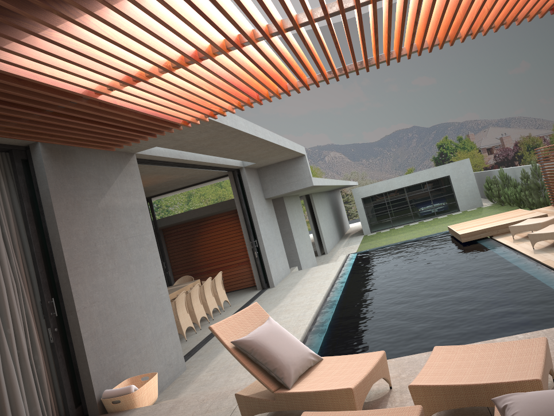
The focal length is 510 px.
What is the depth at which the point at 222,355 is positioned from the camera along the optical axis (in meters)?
7.83

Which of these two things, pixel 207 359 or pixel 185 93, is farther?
pixel 207 359

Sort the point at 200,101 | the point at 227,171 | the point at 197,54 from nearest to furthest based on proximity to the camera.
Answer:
1. the point at 197,54
2. the point at 200,101
3. the point at 227,171

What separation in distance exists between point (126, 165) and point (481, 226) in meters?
9.14

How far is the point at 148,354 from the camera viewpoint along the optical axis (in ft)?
21.8

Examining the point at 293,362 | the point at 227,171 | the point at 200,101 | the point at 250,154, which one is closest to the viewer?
the point at 293,362

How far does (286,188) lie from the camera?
14759 mm

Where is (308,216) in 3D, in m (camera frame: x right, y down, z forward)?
(1.52, 0.39, 24.54)

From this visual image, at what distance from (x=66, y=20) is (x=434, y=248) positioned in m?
11.7

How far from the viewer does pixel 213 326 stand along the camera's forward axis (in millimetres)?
4131

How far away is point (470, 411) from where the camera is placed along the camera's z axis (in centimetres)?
341

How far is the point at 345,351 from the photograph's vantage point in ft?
21.1

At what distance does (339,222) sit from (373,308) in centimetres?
2472

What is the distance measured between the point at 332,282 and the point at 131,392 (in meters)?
7.17

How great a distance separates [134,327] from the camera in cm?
647

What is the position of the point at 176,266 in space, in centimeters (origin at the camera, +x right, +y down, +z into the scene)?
(-370, 213, 1887)

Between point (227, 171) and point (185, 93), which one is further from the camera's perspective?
point (227, 171)

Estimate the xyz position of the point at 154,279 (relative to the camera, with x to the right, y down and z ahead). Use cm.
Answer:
(-173, 101, 728)

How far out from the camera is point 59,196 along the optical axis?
5613 mm

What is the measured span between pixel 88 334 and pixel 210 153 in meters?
4.79

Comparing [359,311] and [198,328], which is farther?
[198,328]

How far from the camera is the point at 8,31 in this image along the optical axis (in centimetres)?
253

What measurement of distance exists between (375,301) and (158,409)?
15.2 ft
